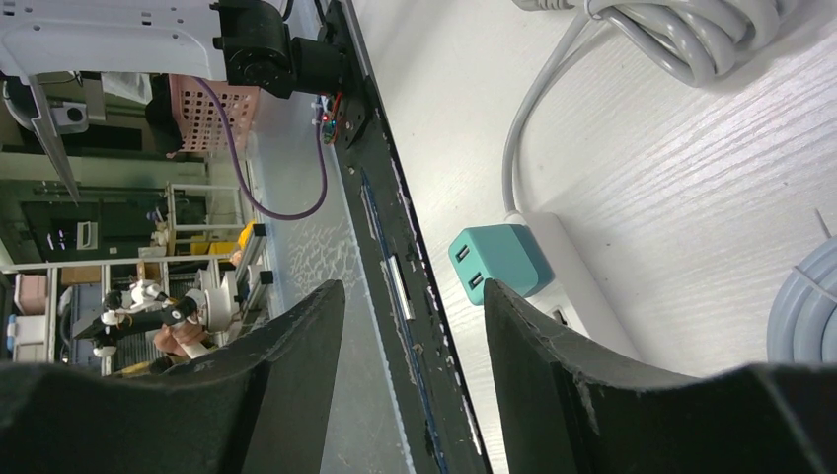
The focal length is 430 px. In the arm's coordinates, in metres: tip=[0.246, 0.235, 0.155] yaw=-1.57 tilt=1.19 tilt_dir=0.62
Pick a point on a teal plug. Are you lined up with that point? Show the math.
Teal plug: pixel (495, 252)
Spot straight below the gripper: (637, 264)
Error right in the picture ≈ -0.043 m
Error up in the picture ≈ 0.007 m
Picture right, in the arm's axes = (cos(yaw), sin(yaw)) = (cos(-1.57), sin(-1.57)) = (0.001, -1.000)
Picture up, in the arm's axes = (-sin(yaw), cos(yaw)) = (1.000, 0.001)
Move = error right × picture right + error up × picture up = -0.043 × (0.001, -1.000) + 0.007 × (1.000, 0.001) = (0.007, 0.043) m
New position = tip + move = (0.246, 0.235) + (0.007, 0.043) = (0.253, 0.278) m
Distance to move = √(0.007² + 0.043²) = 0.044 m
Lined up (within 0.02 m)? 0.044 ≥ 0.02, so no
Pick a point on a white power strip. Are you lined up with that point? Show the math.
White power strip: pixel (570, 295)
Spot straight below the gripper: (637, 264)
Error right in the picture ≈ -0.023 m
Error up in the picture ≈ -0.017 m
Picture right, in the arm's axes = (cos(yaw), sin(yaw)) = (cos(-1.57), sin(-1.57)) = (0.001, -1.000)
Picture up, in the arm's axes = (-sin(yaw), cos(yaw)) = (1.000, 0.001)
Move = error right × picture right + error up × picture up = -0.023 × (0.001, -1.000) + (-0.017) × (1.000, 0.001) = (-0.017, 0.023) m
New position = tip + move = (0.246, 0.235) + (-0.017, 0.023) = (0.229, 0.258) m
Distance to move = √((-0.017)² + 0.023²) = 0.029 m
Lined up (within 0.02 m)? 0.029 ≥ 0.02, so no
